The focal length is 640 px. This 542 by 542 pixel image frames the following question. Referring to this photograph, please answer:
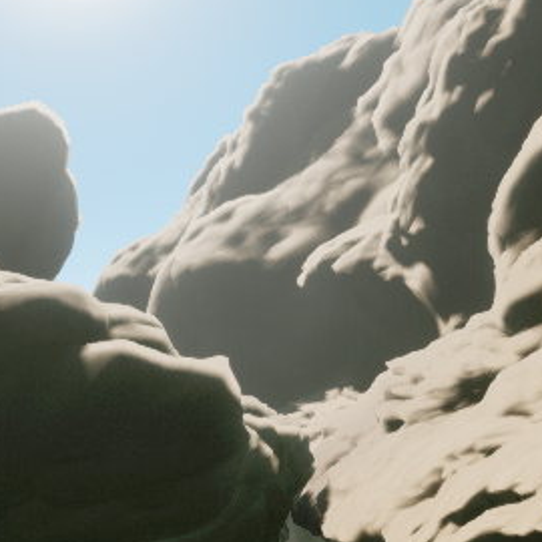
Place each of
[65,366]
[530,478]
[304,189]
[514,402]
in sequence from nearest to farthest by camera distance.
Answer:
1. [65,366]
2. [530,478]
3. [514,402]
4. [304,189]

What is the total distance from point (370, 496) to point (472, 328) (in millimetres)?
11971

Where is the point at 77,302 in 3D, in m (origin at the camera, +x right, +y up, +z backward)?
(-2.59, -0.38, -8.42)

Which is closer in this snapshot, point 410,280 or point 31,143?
point 31,143

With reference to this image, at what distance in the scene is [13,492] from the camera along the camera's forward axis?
23.7 ft

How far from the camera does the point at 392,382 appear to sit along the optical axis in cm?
3363

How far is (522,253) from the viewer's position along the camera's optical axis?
98.3 feet

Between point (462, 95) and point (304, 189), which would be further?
point (304, 189)

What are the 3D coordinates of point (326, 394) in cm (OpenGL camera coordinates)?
(430, -990, -5610)

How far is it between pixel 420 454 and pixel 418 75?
52.5 metres

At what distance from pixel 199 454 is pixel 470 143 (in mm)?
45434

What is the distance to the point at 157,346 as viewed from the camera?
352 inches

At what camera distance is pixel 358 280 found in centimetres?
5623

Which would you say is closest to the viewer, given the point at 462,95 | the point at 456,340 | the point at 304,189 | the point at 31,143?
the point at 456,340

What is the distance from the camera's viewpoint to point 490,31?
158 feet

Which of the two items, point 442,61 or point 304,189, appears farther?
point 304,189

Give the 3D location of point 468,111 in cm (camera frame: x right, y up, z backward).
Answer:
(1491, 1240, -4941)

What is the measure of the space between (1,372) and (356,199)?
219ft

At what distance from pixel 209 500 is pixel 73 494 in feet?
6.33

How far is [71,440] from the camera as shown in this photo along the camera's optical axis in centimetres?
727

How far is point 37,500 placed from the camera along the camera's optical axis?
7.69 meters

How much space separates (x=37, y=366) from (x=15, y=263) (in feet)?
121

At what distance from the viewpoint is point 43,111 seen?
42501mm
